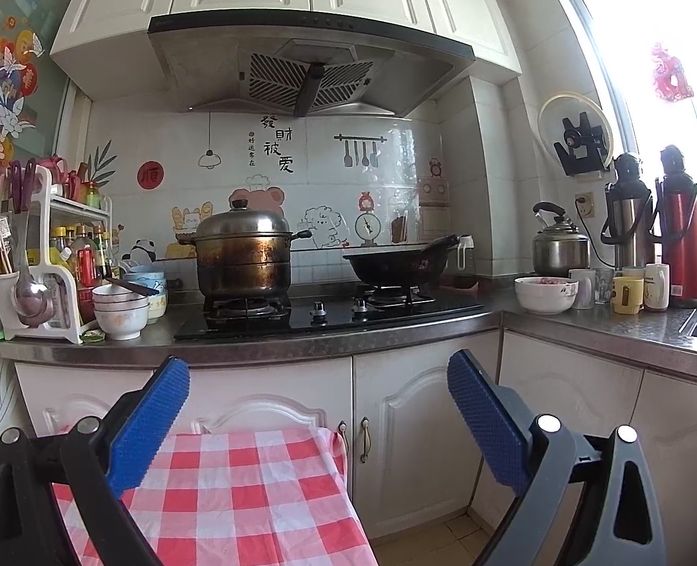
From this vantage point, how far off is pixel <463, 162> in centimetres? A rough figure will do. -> 115
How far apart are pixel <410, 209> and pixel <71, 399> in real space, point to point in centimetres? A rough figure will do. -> 127
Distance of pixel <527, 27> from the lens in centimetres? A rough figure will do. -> 86
